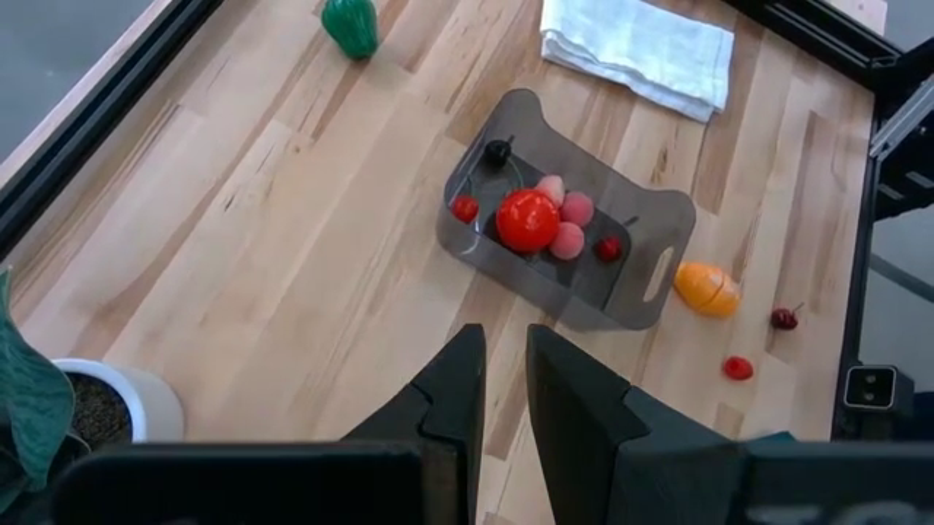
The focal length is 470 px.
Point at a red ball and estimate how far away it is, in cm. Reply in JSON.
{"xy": [527, 213], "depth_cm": 40.6}
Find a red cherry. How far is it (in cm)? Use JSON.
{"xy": [469, 204], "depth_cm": 42.5}
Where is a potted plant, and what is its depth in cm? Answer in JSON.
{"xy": [69, 393], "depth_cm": 17.8}
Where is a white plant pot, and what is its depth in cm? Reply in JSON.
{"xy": [156, 417], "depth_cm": 29.4}
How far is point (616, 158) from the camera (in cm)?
50.3
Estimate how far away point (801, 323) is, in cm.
50.7
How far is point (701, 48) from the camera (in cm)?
56.2
